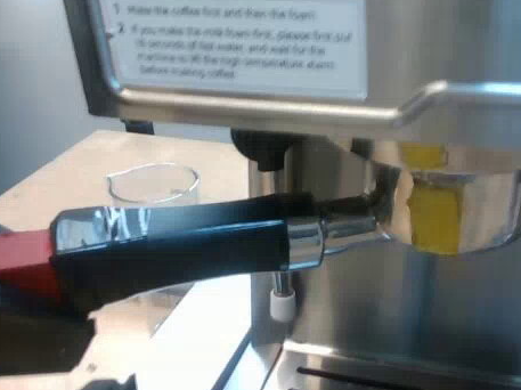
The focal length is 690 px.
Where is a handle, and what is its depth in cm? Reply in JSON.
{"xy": [114, 253], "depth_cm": 21.1}
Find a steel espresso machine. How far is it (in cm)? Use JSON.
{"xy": [456, 128], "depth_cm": 17.4}
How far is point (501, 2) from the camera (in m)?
0.16
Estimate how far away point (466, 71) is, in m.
0.17
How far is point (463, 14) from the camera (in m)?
0.16
